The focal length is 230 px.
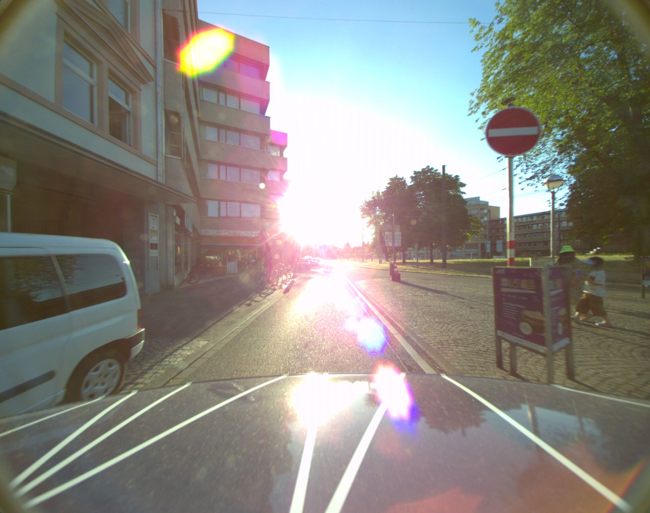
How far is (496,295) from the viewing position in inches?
108

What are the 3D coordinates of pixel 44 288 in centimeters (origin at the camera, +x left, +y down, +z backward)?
(239, 25, -194)

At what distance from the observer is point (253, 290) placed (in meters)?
11.2

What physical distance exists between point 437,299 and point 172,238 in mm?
10806

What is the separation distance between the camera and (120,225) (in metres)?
8.47

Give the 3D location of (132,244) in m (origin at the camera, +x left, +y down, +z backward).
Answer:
(6.97, -0.52, -8.19)

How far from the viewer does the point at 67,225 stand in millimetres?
8514

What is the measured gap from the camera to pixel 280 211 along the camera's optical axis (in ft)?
117

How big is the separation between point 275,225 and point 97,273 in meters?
34.8

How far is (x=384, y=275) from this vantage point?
18525mm

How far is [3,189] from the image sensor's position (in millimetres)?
4575

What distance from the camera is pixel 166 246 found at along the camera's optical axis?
31.5ft

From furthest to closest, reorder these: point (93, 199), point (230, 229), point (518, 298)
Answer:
point (230, 229) → point (93, 199) → point (518, 298)

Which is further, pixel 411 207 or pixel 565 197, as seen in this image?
pixel 411 207

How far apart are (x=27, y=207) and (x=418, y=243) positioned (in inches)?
1374

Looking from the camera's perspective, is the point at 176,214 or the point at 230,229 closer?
the point at 176,214

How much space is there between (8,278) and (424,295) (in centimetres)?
957

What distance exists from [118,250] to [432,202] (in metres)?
30.3

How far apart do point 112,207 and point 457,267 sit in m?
27.7

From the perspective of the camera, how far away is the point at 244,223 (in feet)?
80.5

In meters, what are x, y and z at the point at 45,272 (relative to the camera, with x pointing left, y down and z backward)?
(2.48, 0.12, -2.02)

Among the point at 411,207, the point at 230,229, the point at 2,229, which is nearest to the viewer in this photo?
the point at 2,229

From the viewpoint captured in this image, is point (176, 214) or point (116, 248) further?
point (176, 214)
